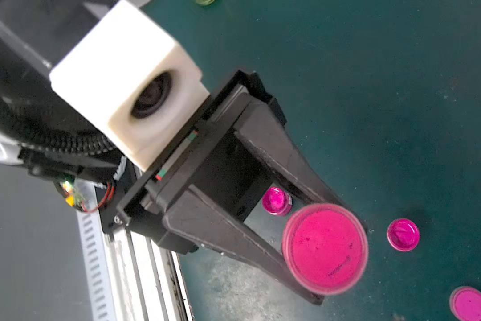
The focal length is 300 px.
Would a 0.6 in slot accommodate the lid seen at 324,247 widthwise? no
